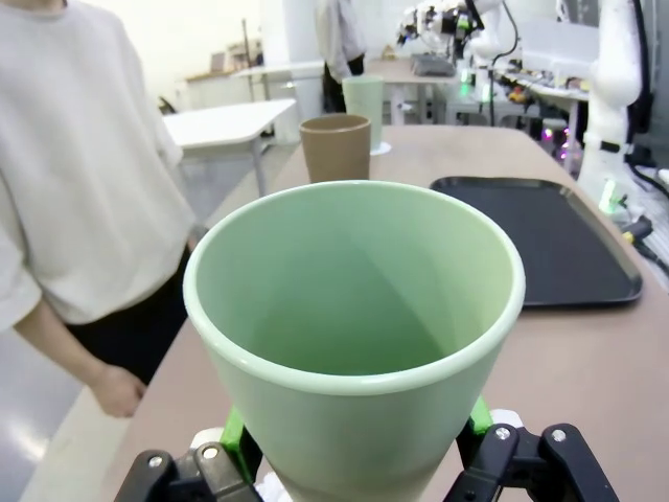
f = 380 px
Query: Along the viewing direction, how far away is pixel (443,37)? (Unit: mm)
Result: Around 894 mm
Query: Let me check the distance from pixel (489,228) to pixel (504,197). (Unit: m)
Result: Around 0.559 m
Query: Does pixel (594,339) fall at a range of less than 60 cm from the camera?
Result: Yep
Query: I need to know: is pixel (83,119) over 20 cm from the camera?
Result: Yep
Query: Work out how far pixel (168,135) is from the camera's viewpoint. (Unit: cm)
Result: Around 72.0 cm
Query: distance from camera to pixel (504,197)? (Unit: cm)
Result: Around 58.8 cm
